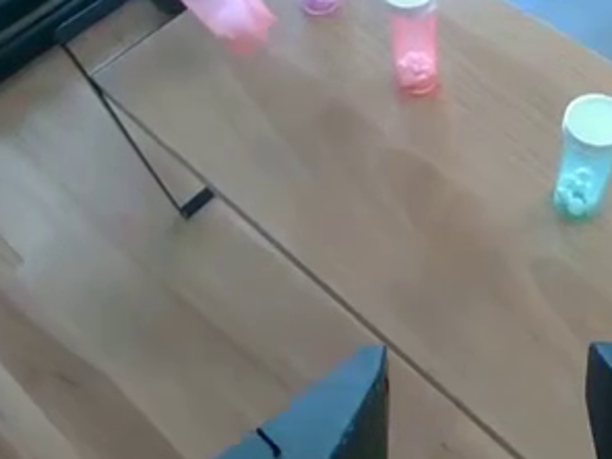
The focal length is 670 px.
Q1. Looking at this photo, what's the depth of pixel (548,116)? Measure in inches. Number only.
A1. 13.3

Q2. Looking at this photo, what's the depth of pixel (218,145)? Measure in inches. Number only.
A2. 14.5

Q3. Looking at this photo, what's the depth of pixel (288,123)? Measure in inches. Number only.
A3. 14.5

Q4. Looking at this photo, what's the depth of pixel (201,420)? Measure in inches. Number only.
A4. 17.7

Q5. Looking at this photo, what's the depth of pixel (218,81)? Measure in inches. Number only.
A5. 15.4

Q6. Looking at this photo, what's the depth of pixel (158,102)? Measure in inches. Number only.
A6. 15.4

